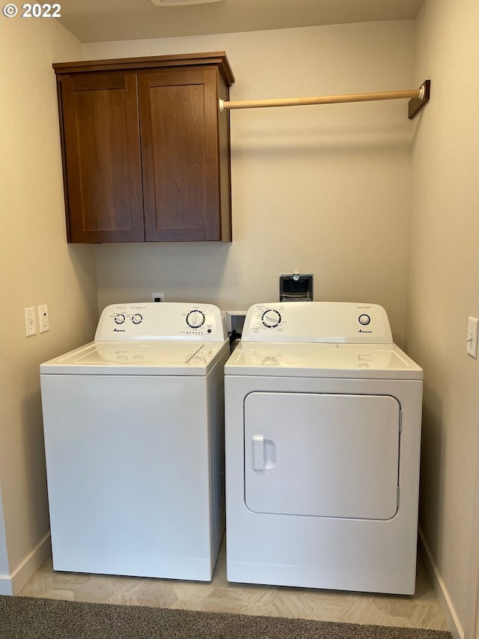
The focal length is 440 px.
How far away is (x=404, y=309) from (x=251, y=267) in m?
0.85

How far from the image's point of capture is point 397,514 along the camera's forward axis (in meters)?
1.64

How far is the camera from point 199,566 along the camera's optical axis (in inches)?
69.7

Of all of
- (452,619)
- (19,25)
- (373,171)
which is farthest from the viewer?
(373,171)

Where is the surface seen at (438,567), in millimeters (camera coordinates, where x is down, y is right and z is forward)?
(969, 780, 1727)

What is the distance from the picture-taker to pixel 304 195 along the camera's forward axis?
235 centimetres

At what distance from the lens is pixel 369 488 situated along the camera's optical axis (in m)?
1.64

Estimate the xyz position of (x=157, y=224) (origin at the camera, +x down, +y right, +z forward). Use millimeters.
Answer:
(-460, -397, 2137)

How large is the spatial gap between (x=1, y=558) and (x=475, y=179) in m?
2.21

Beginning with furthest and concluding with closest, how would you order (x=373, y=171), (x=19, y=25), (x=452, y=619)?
(x=373, y=171) > (x=19, y=25) > (x=452, y=619)

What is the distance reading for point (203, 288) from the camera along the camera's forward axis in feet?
8.16

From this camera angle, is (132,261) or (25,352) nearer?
(25,352)

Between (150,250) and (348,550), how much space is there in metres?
1.77

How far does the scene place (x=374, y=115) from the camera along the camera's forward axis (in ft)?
7.36

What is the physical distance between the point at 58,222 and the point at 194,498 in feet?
4.65

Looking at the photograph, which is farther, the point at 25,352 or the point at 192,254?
the point at 192,254

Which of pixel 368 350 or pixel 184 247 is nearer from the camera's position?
pixel 368 350

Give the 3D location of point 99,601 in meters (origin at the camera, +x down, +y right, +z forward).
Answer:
(1.11, -0.55, 1.73)

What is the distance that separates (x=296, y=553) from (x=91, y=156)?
6.48ft

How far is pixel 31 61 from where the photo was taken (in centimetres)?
190

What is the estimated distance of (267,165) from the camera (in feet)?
7.71

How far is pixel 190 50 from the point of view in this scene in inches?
90.3

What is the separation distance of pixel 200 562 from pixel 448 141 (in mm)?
1889
